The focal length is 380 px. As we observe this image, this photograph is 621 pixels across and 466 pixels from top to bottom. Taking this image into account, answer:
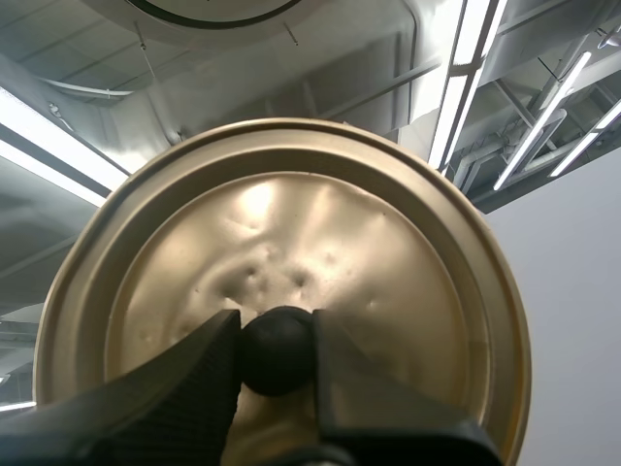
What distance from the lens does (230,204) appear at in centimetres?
14.8

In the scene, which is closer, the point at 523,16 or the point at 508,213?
the point at 508,213

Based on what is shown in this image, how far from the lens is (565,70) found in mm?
2517

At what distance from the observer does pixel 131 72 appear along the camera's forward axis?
1.308m

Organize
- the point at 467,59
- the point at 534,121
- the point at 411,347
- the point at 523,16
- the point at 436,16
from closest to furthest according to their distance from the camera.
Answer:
the point at 411,347
the point at 467,59
the point at 436,16
the point at 523,16
the point at 534,121

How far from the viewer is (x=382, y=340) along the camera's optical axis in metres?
0.136

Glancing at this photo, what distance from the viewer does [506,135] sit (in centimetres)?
338.7

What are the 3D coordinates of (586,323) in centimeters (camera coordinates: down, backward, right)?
(15.1, -60.4, 43.7)

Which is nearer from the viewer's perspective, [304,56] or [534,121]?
[304,56]

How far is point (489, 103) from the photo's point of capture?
2929mm

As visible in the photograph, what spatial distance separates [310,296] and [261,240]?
28mm

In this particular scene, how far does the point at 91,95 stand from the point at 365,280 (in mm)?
1552

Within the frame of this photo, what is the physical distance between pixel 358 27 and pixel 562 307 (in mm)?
1228

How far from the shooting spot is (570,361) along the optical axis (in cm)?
59.8

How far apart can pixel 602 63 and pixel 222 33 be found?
2.482 metres

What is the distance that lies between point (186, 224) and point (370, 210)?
2.82 inches

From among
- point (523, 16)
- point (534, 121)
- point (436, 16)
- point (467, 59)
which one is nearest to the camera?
point (467, 59)

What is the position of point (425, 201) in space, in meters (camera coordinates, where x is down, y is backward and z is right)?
(-0.011, -0.137, 0.039)

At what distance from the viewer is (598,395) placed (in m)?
0.568

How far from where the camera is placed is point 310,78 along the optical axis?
1.572m

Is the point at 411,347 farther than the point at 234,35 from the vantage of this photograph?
No

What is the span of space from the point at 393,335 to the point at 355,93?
67.89 inches

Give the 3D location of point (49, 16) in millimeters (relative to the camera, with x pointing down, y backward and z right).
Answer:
(-616, -1073, -766)
